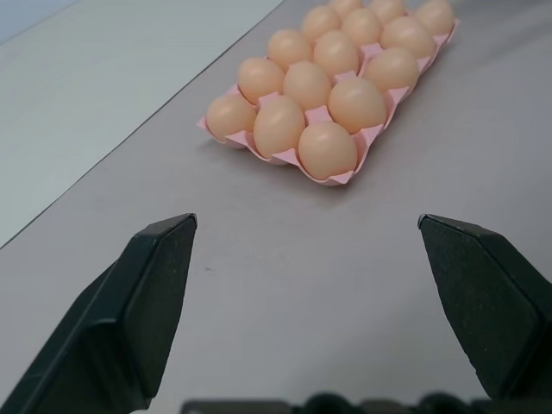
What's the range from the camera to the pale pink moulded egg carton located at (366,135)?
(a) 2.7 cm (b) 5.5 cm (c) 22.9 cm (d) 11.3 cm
c
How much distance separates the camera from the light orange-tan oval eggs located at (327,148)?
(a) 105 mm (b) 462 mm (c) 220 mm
c
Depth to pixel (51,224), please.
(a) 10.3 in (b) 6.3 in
a
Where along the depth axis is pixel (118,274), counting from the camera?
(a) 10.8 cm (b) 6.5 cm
b
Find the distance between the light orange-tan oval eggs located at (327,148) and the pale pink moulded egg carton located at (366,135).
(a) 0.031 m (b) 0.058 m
a
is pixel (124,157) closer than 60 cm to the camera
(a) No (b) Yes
b
